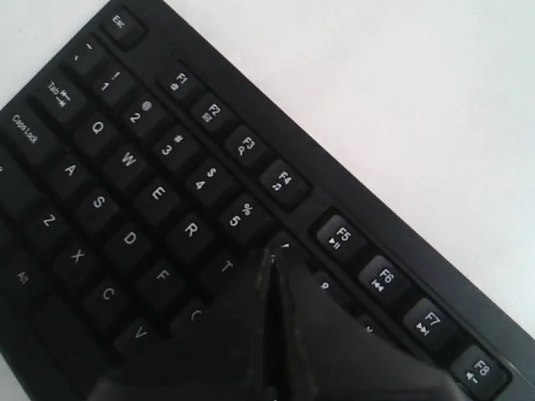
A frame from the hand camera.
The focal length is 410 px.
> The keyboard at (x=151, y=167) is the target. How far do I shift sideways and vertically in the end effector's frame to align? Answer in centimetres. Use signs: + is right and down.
-4.5, -2.5
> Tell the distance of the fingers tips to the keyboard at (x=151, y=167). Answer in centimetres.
7.1
